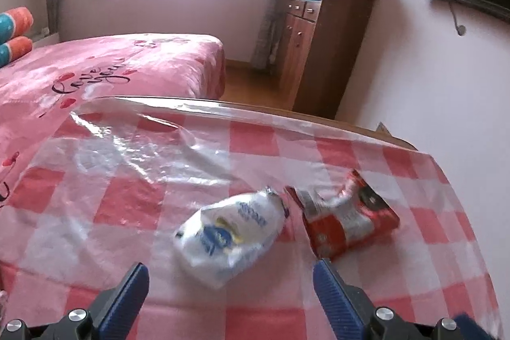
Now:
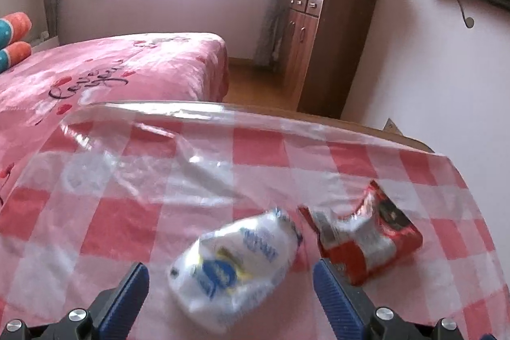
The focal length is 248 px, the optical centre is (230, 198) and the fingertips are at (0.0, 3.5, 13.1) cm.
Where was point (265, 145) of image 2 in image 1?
[258, 138]
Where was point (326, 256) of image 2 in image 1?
[309, 227]
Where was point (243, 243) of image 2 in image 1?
[238, 212]
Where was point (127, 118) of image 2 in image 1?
[135, 110]
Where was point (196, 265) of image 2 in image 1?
[198, 229]
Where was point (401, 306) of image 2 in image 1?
[380, 280]
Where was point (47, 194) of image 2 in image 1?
[61, 174]
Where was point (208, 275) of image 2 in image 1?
[208, 236]
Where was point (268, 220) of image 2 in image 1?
[259, 196]
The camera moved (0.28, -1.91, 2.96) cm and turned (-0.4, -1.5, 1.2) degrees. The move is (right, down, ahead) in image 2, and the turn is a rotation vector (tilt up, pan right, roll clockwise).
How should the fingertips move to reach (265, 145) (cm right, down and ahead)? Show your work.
Same point in image 1: (258, 138)
Lens distortion: too large to triangulate
Depth by eye ≈ 25.5 cm
Right of the camera = (x - centre x) · depth / focal length = (265 - 230) · 25.5 / 248 = 3.6 cm
Down from the camera = (y - centre y) · depth / focal length = (145 - 198) · 25.5 / 248 = -5.4 cm
From the fingertips = (right, down, depth) - fingertips = (3.6, -5.4, 25.5) - (0.0, 3.5, 13.1) = (3.6, -8.9, 12.4) cm
Would the fingertips close on that exact spot? no
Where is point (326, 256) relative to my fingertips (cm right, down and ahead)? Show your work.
Same point in image 1: (309, 227)
Lens distortion: too large to triangulate
Depth by eye ≈ 15.8 cm
Right of the camera ≈ 6.6 cm
Down from the camera ≈ 4.0 cm
From the fingertips = (right, down, depth) - fingertips = (6.6, 4.0, 15.8) - (0.0, 3.5, 13.1) = (6.6, 0.5, 2.7) cm
Would the fingertips close on that exact spot? no
